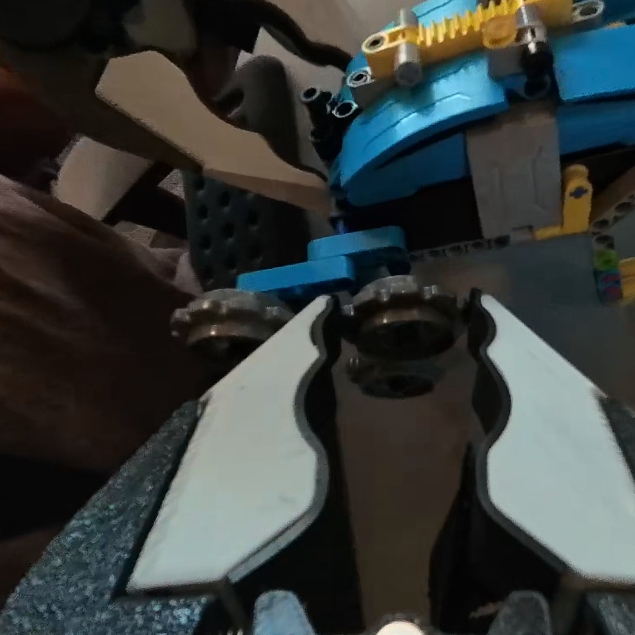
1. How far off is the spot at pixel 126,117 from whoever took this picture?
I'd estimate 18.6 cm.
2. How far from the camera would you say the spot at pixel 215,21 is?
The camera is 20.5 cm from the spot at pixel 215,21.
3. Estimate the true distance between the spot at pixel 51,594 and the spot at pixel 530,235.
The distance is about 14.1 cm.
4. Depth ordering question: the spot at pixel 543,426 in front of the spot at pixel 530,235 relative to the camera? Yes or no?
yes
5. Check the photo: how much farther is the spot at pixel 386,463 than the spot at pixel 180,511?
The spot at pixel 386,463 is 17.6 cm farther back.
